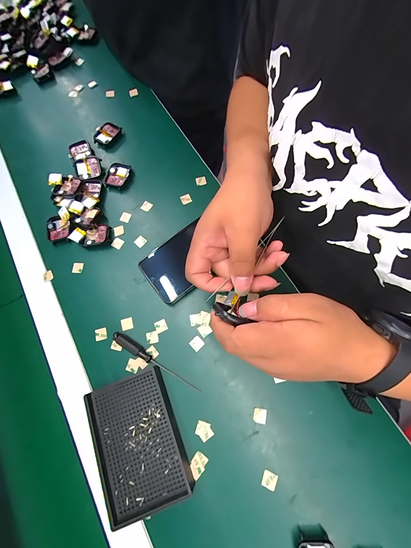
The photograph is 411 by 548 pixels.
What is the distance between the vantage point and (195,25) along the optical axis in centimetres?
37.0

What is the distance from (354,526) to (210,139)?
65.8 centimetres

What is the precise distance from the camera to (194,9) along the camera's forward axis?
357mm

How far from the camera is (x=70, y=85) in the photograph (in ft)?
1.549

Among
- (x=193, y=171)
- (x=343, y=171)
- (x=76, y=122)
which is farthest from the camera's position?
(x=76, y=122)

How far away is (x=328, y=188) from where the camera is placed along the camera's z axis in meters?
0.222

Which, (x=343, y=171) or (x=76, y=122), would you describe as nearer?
(x=343, y=171)

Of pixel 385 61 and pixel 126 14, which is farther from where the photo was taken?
pixel 126 14

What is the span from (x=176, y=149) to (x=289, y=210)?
9.99 inches

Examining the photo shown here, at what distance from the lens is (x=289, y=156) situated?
23.6 centimetres

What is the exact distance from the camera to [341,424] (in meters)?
0.276

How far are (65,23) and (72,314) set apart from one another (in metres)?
0.643

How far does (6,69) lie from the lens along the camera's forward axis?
0.497 meters

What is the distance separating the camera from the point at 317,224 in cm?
25.8

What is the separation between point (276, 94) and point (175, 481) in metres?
0.414

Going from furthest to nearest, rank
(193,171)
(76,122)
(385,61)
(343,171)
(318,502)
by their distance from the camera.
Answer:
(76,122) > (193,171) > (318,502) > (343,171) > (385,61)

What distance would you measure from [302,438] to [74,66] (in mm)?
770

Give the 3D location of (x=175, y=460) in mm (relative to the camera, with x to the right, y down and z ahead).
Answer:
(-34, 208, 265)

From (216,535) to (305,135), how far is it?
1.362ft

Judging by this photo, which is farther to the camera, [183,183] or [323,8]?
[183,183]

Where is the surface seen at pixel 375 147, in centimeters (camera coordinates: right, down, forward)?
(12.2, -9.1, 17.0)

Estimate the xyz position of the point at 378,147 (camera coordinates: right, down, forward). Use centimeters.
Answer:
(12.3, -9.0, 16.8)

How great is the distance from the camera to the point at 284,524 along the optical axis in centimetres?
25.4
